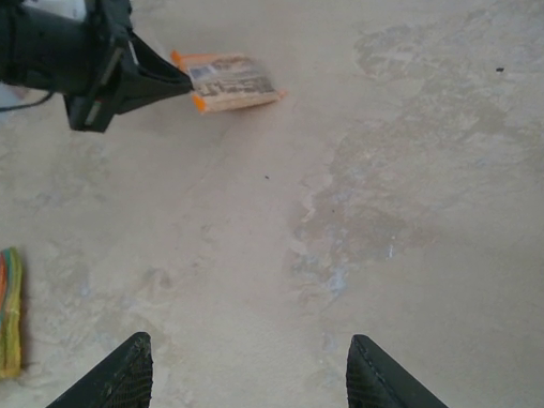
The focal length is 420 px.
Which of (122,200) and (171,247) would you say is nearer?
(171,247)

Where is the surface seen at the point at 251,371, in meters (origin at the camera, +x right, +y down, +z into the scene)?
(-0.014, 0.113, 0.283)

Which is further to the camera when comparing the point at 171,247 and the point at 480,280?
the point at 171,247

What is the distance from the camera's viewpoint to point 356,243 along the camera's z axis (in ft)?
1.035

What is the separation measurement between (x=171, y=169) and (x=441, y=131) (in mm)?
248

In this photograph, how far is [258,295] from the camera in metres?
0.313

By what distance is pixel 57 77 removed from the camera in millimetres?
297

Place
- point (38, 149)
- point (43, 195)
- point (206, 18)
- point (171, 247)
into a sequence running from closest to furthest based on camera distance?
point (171, 247), point (43, 195), point (38, 149), point (206, 18)

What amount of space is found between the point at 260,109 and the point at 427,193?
189mm

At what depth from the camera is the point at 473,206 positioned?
12.08 inches

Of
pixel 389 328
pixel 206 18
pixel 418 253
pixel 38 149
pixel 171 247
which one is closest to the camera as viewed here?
pixel 389 328

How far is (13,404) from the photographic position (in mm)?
318

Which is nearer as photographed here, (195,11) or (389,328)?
(389,328)

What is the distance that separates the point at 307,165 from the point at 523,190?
16.1cm

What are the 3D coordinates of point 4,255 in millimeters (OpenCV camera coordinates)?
(-259, 50, 391)

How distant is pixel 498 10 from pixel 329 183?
0.797 feet

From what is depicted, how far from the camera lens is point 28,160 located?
1.651ft

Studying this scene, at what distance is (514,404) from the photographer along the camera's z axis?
0.234m

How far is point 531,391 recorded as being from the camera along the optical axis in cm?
23.5

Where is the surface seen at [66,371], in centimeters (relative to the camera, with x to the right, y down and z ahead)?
(-16.3, 13.3, 32.1)

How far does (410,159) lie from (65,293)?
31.9cm

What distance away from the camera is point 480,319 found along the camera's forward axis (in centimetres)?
26.3

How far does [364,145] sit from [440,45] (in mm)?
134
